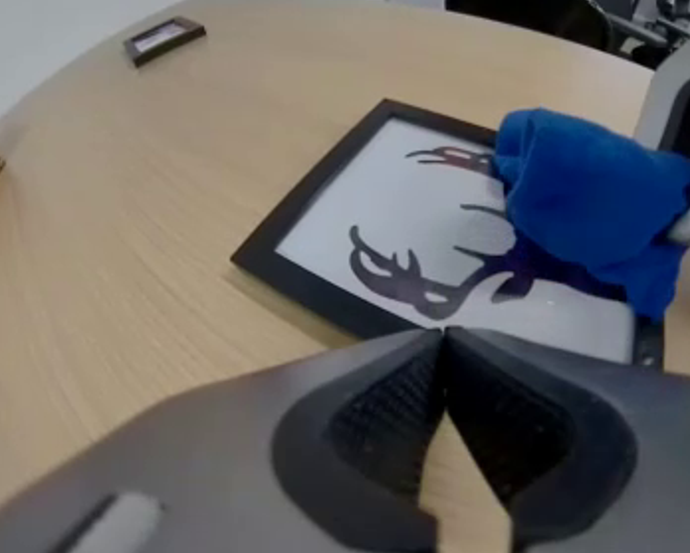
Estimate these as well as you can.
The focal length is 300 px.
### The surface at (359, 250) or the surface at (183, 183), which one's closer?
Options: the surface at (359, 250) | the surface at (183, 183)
the surface at (359, 250)

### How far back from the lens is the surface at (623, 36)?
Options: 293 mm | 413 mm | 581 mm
413 mm

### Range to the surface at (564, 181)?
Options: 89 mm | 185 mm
89 mm

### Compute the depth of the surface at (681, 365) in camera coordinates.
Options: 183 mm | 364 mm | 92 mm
92 mm

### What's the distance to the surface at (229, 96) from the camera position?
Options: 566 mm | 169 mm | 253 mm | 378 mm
253 mm

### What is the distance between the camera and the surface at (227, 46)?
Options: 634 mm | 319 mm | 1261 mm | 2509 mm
319 mm

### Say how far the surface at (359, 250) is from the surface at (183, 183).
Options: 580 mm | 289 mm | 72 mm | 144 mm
144 mm

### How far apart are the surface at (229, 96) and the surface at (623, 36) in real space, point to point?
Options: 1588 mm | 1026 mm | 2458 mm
1026 mm

